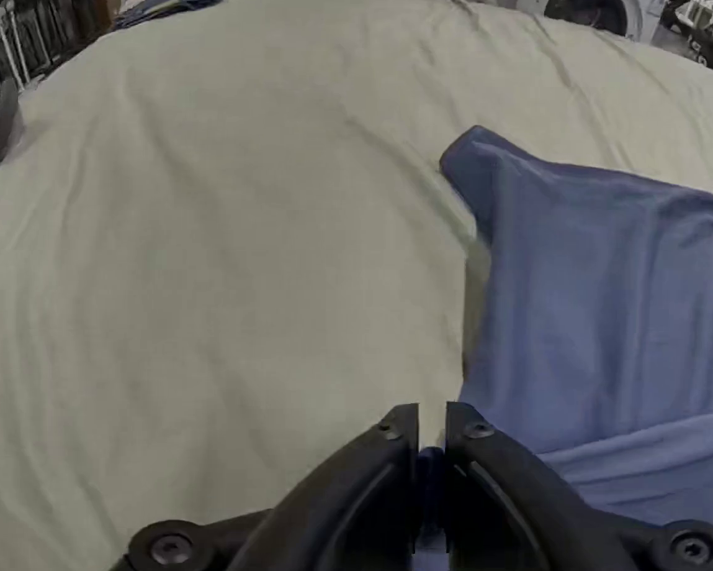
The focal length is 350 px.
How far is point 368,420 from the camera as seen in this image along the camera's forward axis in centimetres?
15.9

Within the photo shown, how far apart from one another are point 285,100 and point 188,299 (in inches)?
8.26

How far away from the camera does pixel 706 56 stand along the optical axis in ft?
6.27

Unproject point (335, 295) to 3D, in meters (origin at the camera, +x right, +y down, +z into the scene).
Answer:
(-0.012, 0.005, 0.193)

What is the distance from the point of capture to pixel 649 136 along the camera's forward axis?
275 millimetres

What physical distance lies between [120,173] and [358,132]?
21.0cm

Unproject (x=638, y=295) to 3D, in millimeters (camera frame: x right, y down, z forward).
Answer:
(177, 11, 177)

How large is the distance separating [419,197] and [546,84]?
0.882ft

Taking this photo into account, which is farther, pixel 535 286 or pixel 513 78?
pixel 513 78

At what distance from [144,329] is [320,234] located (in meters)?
0.12

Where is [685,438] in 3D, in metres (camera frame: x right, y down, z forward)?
(0.172, 0.092, 0.124)

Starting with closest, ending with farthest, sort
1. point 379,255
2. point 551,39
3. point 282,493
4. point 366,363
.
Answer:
1. point 282,493
2. point 366,363
3. point 379,255
4. point 551,39

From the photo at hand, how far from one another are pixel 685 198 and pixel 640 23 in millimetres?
1299

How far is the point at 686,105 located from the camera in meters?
0.33

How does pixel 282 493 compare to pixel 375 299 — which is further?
pixel 375 299

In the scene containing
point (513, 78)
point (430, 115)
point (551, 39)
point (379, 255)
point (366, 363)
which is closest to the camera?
point (366, 363)

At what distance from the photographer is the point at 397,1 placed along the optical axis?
21.19 inches

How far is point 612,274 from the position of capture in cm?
18.5

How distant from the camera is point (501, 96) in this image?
0.31 meters

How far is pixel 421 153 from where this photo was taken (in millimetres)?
254

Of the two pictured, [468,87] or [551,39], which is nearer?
[468,87]

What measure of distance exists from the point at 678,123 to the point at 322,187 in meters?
0.47

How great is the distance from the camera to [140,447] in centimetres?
15.2
